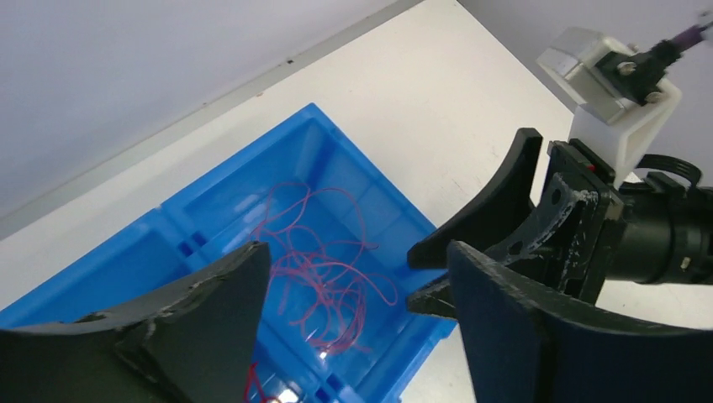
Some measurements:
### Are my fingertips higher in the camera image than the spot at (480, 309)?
Yes.

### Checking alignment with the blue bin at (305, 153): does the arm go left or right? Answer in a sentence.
With the gripper as reference, the blue bin at (305, 153) sits to the left.

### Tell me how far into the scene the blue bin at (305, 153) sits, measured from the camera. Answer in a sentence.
From where the picture was taken, the blue bin at (305, 153) is about 0.357m away.

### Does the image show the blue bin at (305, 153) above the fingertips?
Yes.

